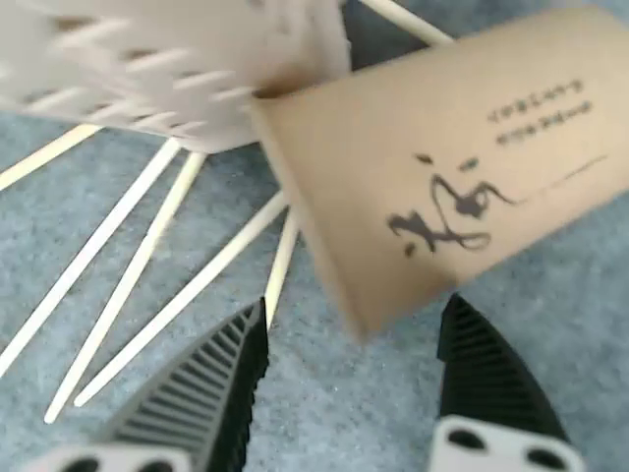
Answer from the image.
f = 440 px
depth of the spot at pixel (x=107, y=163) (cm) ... 19
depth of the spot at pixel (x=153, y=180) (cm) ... 19
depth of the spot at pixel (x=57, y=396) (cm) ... 21
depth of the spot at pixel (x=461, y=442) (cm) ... 7
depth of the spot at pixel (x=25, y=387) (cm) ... 22
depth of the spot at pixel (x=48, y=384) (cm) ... 21
